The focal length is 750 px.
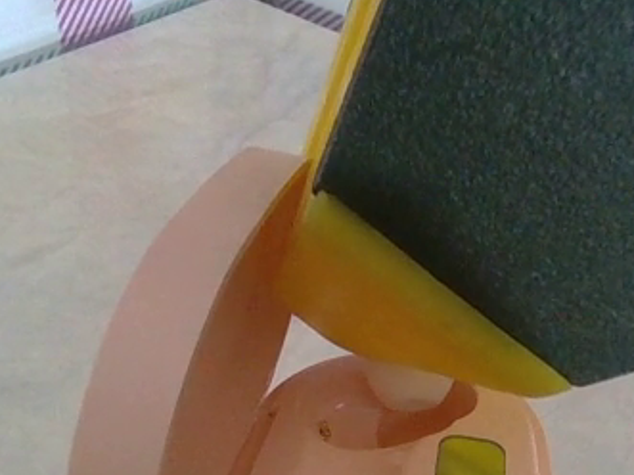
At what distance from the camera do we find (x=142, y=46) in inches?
26.96

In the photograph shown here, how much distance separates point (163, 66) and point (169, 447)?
2.066ft

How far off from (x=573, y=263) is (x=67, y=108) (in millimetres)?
572

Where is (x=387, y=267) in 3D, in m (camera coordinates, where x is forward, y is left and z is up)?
(0.069, -0.007, -0.003)

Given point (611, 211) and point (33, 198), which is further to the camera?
point (33, 198)

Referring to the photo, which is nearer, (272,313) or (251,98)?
(272,313)

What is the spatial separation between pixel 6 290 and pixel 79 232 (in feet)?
0.205

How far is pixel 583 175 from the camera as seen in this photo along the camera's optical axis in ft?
0.196

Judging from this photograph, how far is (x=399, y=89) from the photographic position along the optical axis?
0.191 ft

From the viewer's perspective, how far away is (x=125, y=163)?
0.538 meters

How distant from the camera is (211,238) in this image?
70 millimetres

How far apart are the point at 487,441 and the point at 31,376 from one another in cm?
33.2

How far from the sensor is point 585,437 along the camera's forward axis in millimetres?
379

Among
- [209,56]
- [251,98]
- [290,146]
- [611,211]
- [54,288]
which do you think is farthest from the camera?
[209,56]

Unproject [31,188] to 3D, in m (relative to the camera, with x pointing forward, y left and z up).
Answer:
(0.503, 0.183, 0.030)

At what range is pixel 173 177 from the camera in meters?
0.531

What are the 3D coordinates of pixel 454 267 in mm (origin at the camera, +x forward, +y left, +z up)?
(68, -13, -3)

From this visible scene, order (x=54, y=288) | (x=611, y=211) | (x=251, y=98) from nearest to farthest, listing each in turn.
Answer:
(x=611, y=211) → (x=54, y=288) → (x=251, y=98)

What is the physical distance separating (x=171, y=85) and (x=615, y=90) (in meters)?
0.607

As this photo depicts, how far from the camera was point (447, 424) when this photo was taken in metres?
0.096

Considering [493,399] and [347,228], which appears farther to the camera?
[493,399]

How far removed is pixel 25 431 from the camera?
35.1 centimetres

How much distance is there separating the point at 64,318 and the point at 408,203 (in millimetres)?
379
